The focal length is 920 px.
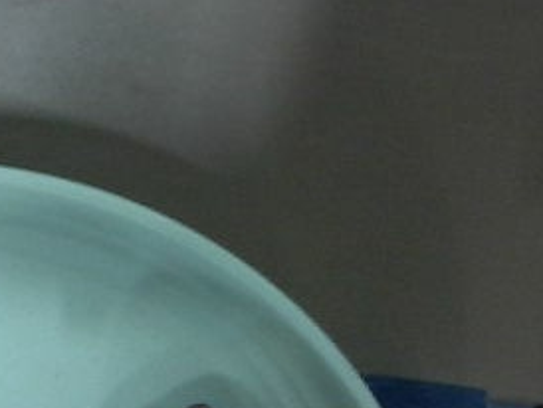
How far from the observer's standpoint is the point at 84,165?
19.5cm

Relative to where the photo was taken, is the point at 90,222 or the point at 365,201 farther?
the point at 365,201

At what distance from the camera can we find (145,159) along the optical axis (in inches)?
7.72

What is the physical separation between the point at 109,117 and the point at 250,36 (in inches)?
1.36

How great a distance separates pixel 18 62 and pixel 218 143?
46 mm

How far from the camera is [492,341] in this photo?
0.216 m

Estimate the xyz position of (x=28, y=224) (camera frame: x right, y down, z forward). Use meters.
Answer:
(-0.049, 0.004, 0.183)

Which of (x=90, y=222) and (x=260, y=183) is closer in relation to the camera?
(x=90, y=222)

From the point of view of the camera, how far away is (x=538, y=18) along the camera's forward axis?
19.7cm

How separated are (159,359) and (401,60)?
8.2 centimetres

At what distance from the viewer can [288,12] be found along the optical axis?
0.191 m

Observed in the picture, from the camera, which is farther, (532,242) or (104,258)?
(532,242)

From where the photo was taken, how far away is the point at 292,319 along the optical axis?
17.8cm

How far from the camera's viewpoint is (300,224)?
0.669ft

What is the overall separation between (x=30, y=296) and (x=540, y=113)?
0.379ft

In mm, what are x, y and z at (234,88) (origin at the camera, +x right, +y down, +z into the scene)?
(-8, -25, 194)

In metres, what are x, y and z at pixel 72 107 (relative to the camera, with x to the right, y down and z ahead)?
(-0.042, -0.020, 0.191)

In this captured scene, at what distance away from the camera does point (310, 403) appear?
197 mm

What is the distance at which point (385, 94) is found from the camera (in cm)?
19.8

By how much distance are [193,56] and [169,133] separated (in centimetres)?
1.7
